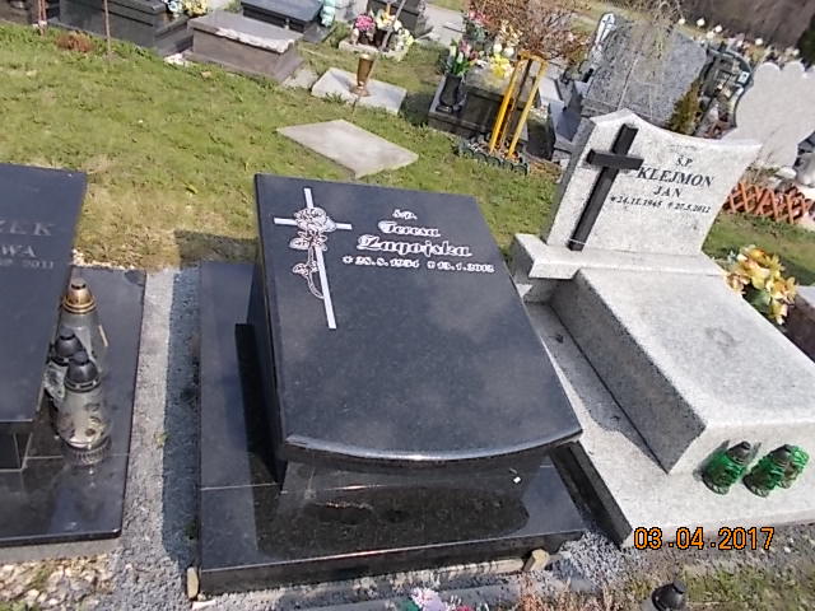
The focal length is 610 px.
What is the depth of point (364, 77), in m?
4.515
